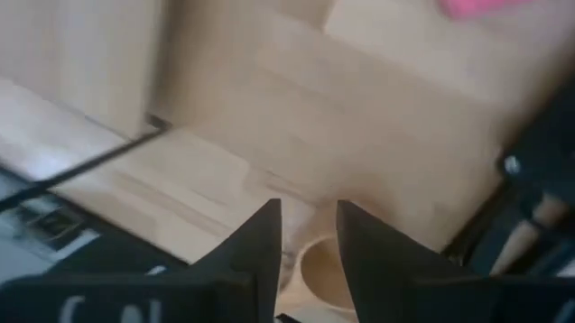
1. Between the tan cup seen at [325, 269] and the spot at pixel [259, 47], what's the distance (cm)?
The segment joining the tan cup seen at [325, 269] and the spot at pixel [259, 47] has a length of 21.1 centimeters.
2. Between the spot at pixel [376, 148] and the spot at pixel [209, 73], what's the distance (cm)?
The segment joining the spot at pixel [376, 148] and the spot at pixel [209, 73] has a length of 17.3 centimeters.
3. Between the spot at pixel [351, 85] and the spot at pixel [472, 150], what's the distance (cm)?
The segment joining the spot at pixel [351, 85] and the spot at pixel [472, 150] has a length of 11.6 centimeters.
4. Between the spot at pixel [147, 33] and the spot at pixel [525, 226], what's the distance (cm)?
The segment joining the spot at pixel [147, 33] and the spot at pixel [525, 226] has a length of 35.7 centimeters.
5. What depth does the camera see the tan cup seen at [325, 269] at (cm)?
The distance from the camera to the tan cup seen at [325, 269] is 27.2 centimeters.
